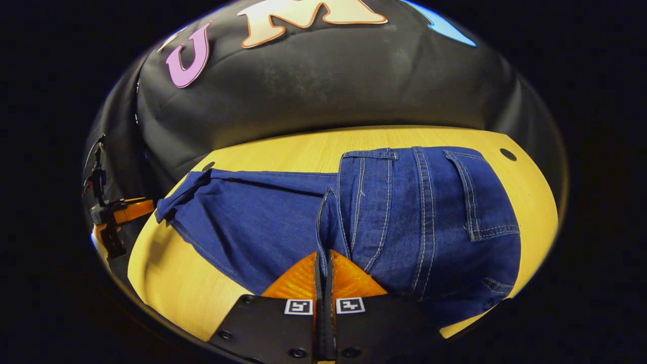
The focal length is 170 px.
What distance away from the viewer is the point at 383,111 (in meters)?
0.323

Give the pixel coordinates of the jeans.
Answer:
(429, 213)

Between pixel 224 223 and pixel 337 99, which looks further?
pixel 337 99

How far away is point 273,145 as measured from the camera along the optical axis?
40.5 centimetres

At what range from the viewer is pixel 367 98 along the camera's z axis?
0.977ft

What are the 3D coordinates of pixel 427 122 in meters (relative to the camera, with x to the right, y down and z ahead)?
(0.269, -0.188, 0.330)

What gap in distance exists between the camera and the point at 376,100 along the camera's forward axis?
297mm

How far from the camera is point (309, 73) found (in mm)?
264

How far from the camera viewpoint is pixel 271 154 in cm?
37.3

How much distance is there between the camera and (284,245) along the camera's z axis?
16.4 cm

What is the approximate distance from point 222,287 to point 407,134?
0.470m

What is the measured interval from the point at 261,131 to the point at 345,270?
43.7cm

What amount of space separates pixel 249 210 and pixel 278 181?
64 millimetres

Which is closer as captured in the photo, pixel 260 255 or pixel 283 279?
pixel 283 279

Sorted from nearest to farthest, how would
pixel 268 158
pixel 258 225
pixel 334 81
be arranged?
pixel 258 225 < pixel 334 81 < pixel 268 158

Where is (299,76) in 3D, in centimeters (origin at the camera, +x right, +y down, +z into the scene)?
(-5.2, -26.9, 27.0)

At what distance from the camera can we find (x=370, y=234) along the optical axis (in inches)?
5.64

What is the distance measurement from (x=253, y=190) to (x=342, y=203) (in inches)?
5.97
